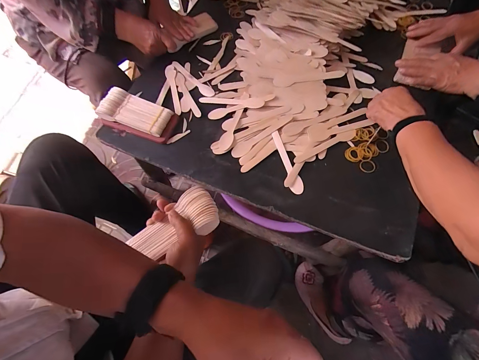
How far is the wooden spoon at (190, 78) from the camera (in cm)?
62.9
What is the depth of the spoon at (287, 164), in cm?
50.1
